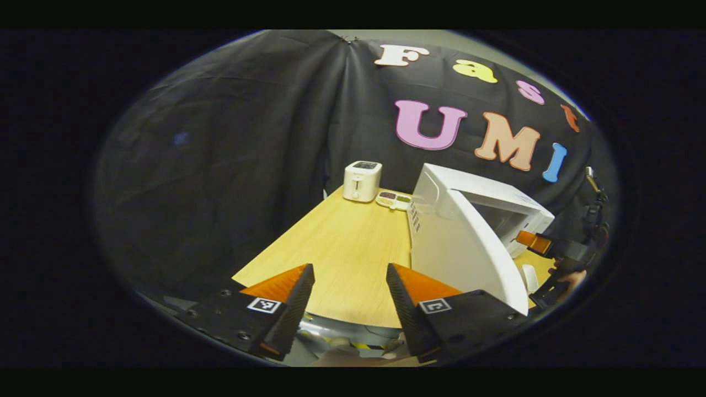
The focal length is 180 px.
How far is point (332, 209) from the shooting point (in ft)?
1.895

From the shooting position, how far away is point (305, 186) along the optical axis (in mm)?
789

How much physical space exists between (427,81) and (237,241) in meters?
1.067

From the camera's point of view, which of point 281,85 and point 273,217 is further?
point 273,217

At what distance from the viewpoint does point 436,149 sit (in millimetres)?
679

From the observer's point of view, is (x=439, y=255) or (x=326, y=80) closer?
(x=439, y=255)

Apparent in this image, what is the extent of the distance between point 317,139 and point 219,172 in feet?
1.505

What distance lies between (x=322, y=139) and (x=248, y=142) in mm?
378

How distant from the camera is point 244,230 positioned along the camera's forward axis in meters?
0.547

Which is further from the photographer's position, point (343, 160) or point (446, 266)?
point (343, 160)

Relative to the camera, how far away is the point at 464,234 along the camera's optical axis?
0.705ft

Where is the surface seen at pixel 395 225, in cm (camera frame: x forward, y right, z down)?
(53.9, 13.6, 9.2)

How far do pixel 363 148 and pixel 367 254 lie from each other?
1.859 ft

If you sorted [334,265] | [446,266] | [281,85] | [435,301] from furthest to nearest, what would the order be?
[281,85]
[334,265]
[446,266]
[435,301]

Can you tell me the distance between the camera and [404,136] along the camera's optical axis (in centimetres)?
70.8

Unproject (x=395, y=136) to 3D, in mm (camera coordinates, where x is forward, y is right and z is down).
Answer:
(727, 190, -325)

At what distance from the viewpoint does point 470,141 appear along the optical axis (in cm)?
60.5

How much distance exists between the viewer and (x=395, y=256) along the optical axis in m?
0.400

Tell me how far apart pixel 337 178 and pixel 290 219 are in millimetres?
319

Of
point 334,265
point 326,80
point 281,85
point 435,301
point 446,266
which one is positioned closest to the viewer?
point 435,301

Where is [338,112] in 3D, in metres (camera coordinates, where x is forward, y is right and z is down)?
(0.730, -0.065, -0.465)

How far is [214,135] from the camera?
1.122 ft

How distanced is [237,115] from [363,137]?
545mm
